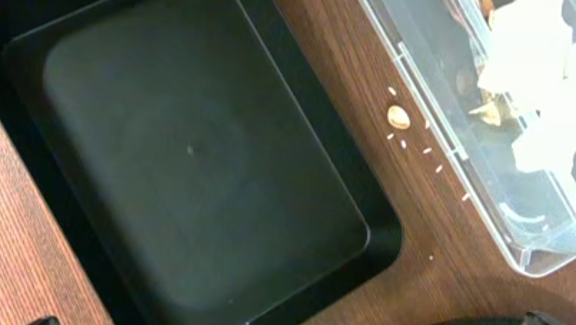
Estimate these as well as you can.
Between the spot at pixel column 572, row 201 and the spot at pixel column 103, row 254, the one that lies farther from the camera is the spot at pixel column 103, row 254.
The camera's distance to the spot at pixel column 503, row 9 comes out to 13.8 in.
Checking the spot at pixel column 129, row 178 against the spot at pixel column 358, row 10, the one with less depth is the spot at pixel column 129, row 178.
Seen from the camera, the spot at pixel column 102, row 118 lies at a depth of 12.8 in.
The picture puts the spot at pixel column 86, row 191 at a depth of 12.4 in.
